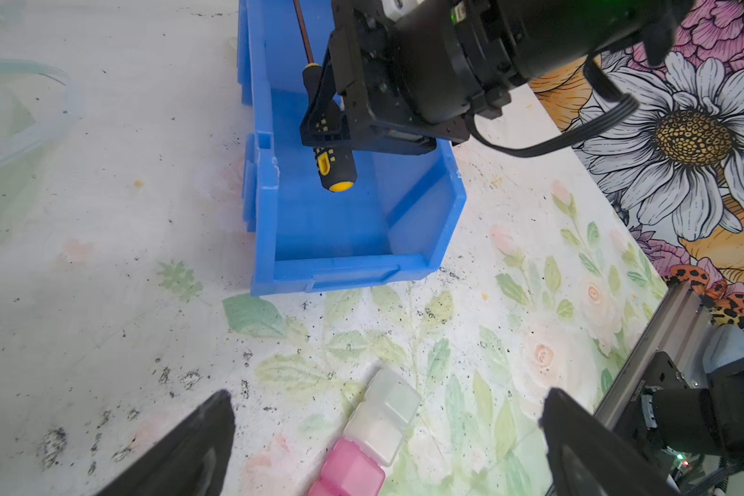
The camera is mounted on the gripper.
the blue bin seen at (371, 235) along-axis offset from the jaw tips - 21.9 cm
required lateral move for the blue bin - left
required lateral move for the screwdriver - left
the screwdriver offset from the jaw tips along pointing direction - 15.9 cm
